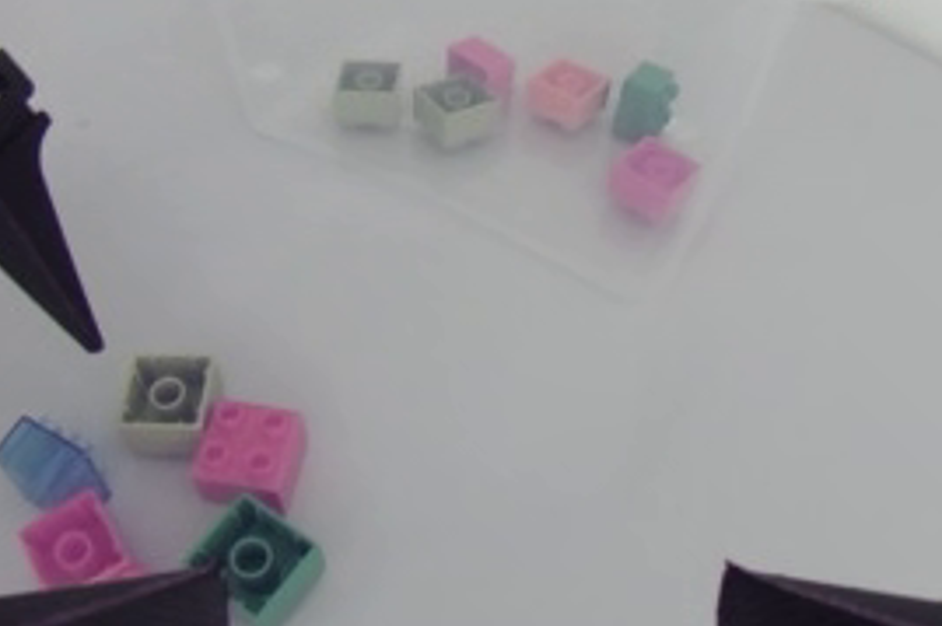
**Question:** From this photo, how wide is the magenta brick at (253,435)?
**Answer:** 36 mm

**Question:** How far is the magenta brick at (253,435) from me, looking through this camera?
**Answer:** 262 mm

